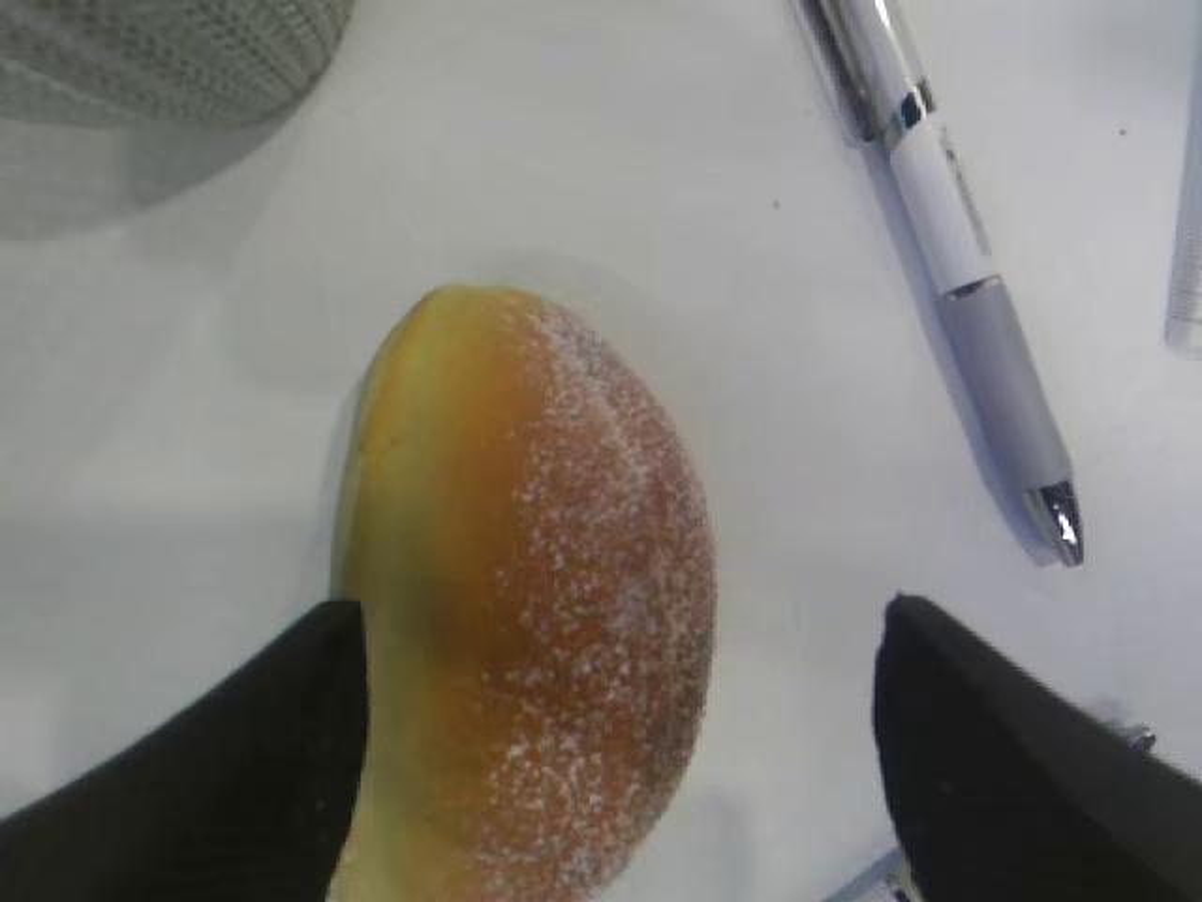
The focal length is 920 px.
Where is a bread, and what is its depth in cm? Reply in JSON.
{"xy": [523, 553], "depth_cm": 13.1}
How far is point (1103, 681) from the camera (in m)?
0.178
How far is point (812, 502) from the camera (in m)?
0.186
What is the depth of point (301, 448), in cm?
19.9
